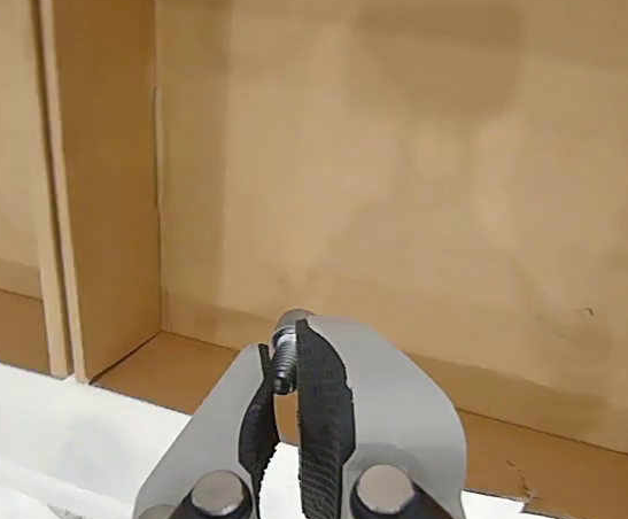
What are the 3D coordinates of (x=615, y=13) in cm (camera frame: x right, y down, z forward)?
(10.9, -9.0, 21.1)

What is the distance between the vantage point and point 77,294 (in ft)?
0.811

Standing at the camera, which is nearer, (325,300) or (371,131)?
(371,131)

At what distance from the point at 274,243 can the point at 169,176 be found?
0.206 ft

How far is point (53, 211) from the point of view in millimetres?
240

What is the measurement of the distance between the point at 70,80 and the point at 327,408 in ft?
0.591

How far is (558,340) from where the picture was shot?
25.2cm

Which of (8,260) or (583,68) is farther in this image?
(8,260)

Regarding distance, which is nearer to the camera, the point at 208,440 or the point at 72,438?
the point at 208,440

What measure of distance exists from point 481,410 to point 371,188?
0.125 m

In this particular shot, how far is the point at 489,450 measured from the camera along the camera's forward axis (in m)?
0.246

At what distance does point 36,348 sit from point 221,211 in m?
0.121

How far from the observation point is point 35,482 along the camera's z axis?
0.272 m

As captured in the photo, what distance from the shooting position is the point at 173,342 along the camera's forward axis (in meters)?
0.306

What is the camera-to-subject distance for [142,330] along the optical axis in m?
0.298

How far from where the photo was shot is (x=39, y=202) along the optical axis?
0.786 ft

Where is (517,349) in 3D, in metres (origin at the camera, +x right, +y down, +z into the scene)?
(0.094, 0.043, 0.260)
